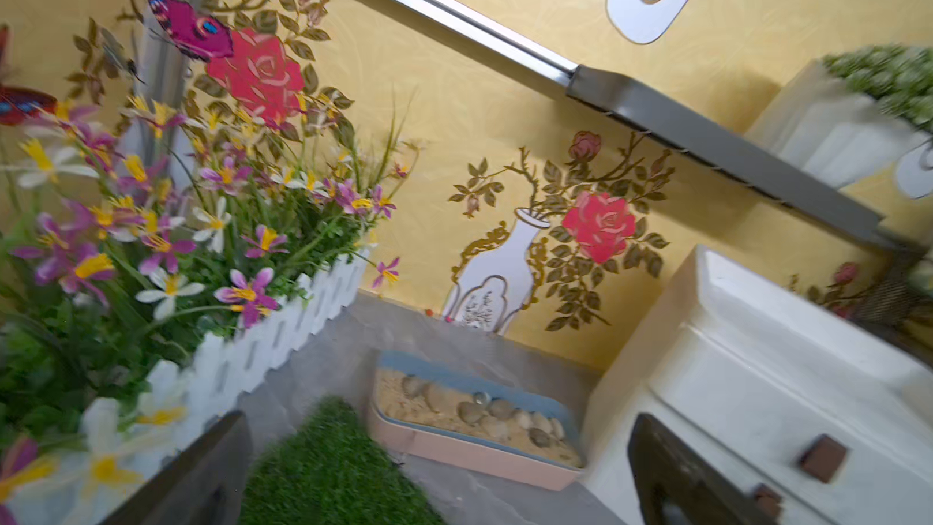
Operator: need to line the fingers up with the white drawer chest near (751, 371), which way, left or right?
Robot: Right
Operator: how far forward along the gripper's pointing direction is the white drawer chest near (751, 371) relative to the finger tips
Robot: 214 mm
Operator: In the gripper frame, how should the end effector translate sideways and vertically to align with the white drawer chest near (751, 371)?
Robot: Right 315 mm, down 214 mm
